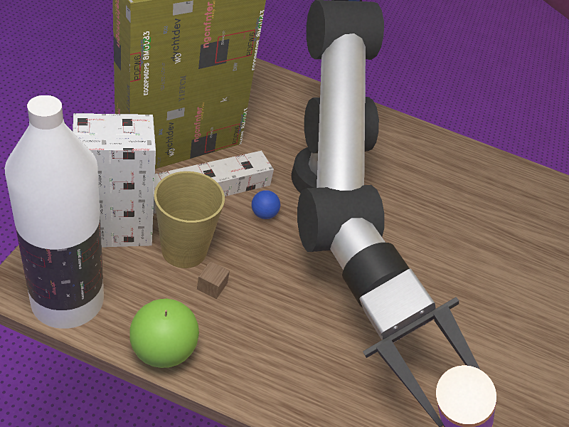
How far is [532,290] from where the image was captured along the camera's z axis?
38.27 inches

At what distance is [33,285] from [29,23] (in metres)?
1.952

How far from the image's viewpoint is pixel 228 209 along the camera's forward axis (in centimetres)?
97.3

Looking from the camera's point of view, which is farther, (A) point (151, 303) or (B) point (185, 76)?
(B) point (185, 76)

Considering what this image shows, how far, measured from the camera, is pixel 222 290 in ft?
2.868

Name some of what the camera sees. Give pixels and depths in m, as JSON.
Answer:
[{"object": "box", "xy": [122, 174], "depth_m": 0.790}, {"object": "cube", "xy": [213, 280], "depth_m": 0.846}]

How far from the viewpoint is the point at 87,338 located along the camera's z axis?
2.601 feet

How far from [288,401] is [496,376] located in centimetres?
28.4

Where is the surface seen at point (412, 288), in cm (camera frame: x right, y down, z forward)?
(14.3, 8.4, 72.9)

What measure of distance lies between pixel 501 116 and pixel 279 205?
1.835 m

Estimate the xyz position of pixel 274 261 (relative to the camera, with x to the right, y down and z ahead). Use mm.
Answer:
(-14, 68, 923)

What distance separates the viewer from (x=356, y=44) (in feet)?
2.911

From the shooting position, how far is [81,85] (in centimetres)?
223.1

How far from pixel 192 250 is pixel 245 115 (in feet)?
0.897

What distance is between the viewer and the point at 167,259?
883 millimetres

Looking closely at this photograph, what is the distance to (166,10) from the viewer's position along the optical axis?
2.642ft

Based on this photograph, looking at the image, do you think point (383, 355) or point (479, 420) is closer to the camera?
point (479, 420)
